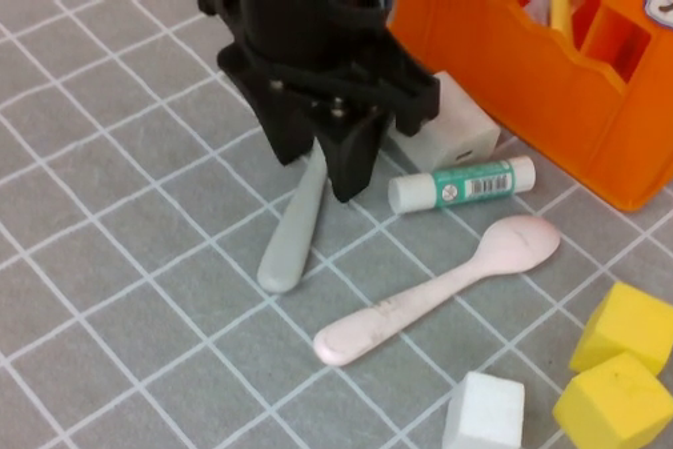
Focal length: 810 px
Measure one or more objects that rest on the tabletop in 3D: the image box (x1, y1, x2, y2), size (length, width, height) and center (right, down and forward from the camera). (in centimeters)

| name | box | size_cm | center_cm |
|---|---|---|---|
| glue stick | [388, 156, 536, 215] | [8.7, 1.9, 2.1] | [7.1, -1.7, 46.5] |

